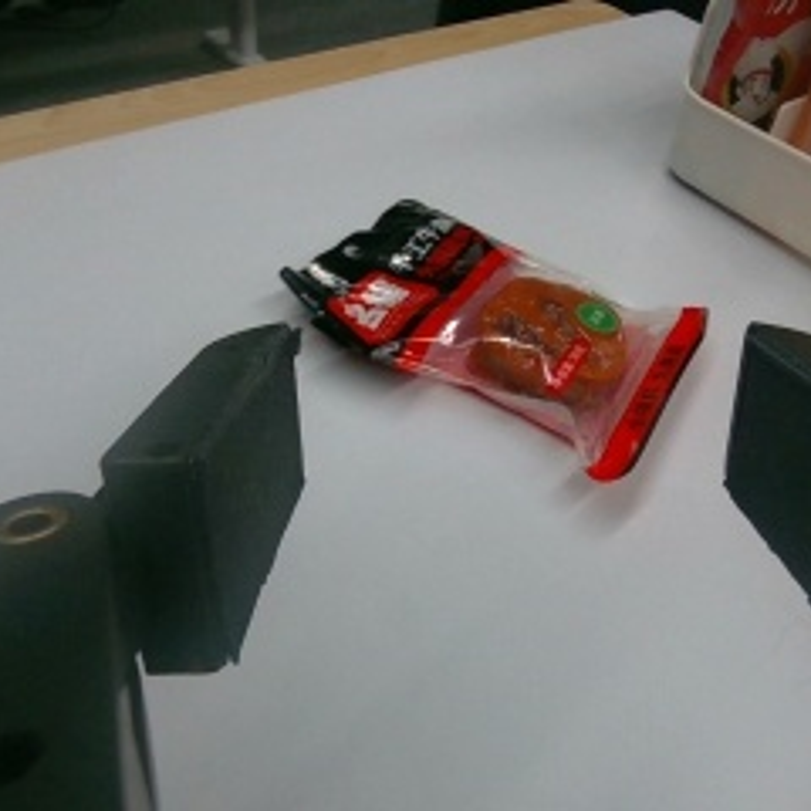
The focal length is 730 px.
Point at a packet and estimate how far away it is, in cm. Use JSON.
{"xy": [501, 322], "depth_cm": 27.8}
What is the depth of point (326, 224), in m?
0.34
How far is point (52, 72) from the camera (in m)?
1.61
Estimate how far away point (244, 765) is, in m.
0.18
